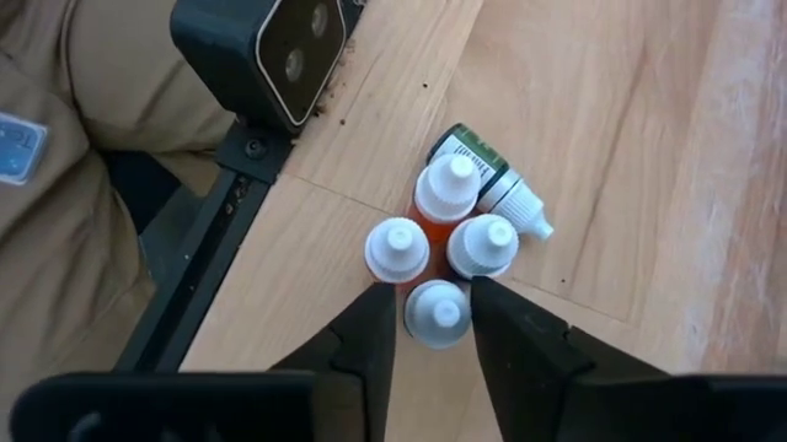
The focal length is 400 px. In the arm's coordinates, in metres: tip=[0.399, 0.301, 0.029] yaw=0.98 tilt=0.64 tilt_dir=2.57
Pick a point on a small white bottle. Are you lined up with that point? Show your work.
Small white bottle: pixel (438, 305)
Going straight down, the gripper lands at: (434, 290)
Error right in the picture ≈ 0.001 m
Error up in the picture ≈ -0.004 m
Picture right, in the arm's axes = (cos(yaw), sin(yaw)) = (cos(0.98), sin(0.98)) = (0.557, 0.830)
Picture up, in the arm's axes = (-sin(yaw), cos(yaw)) = (-0.830, 0.557)
Move = error right × picture right + error up × picture up = 0.001 × (0.557, 0.830) + (-0.004) × (-0.830, 0.557) = (0.004, -0.001) m
Goal = tip + move = (0.399, 0.301) + (0.004, -0.001) = (0.403, 0.300) m
Length of the move = √(0.004² + (-0.001)²) = 0.004 m
Lined up (within 0.02 m)? 0.004 < 0.02, so yes
